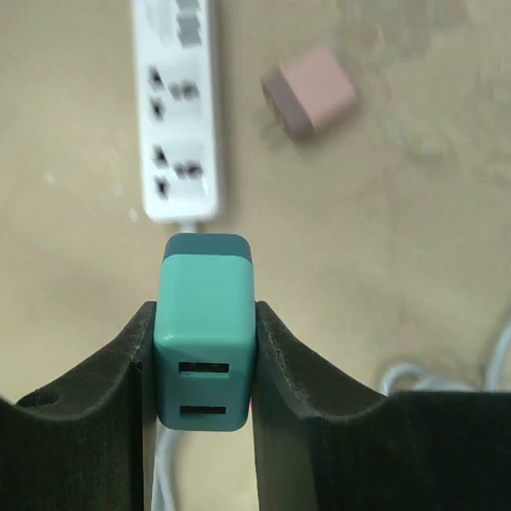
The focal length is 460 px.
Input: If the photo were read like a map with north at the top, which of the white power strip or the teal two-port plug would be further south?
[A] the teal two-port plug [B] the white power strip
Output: [A] the teal two-port plug
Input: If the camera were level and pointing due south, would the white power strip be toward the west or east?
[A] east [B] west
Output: [A] east
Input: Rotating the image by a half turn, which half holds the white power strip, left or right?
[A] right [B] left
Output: [A] right
